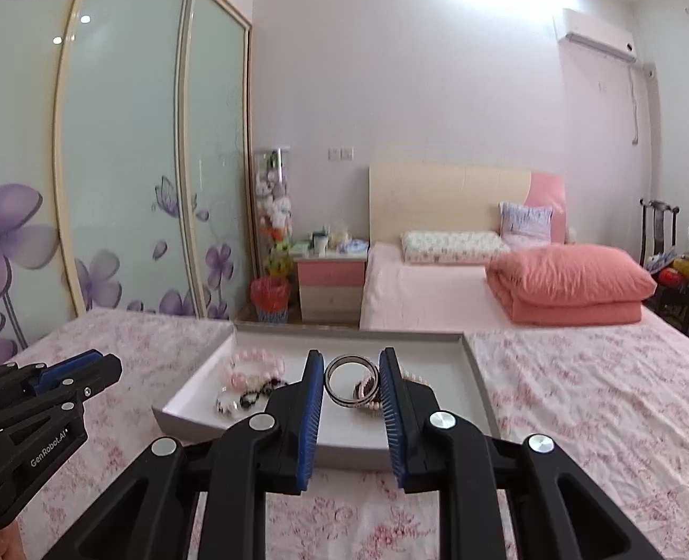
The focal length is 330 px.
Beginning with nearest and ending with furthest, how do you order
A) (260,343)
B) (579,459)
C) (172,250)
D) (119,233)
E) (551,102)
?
1. (579,459)
2. (260,343)
3. (119,233)
4. (172,250)
5. (551,102)

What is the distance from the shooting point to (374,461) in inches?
9.14

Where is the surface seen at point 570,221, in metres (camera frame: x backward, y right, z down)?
(-2.070, 1.753, -0.455)

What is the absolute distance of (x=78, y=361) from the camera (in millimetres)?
141

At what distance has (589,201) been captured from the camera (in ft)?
6.553

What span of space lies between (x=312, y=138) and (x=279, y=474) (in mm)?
2338

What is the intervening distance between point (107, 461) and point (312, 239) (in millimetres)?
2016

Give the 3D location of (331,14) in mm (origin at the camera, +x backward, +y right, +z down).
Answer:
(-1828, -108, -1965)

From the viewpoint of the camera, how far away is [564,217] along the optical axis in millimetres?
1960

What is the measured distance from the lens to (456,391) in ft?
1.100

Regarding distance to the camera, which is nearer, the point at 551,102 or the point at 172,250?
the point at 172,250

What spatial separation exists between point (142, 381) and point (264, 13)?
269.4 centimetres

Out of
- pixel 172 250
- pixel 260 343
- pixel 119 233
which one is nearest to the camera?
pixel 260 343

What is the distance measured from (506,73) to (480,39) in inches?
12.67

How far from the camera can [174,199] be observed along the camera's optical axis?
143.5 cm

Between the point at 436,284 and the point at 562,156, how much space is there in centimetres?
160.1

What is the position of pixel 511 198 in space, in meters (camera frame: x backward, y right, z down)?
(-2.024, 1.167, -0.574)

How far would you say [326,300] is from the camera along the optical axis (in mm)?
2111

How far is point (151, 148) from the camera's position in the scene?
1203mm

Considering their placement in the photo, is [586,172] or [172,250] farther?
[586,172]

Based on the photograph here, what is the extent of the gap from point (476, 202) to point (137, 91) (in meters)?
2.102

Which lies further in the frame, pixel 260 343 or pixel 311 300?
pixel 311 300

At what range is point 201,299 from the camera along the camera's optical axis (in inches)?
65.47
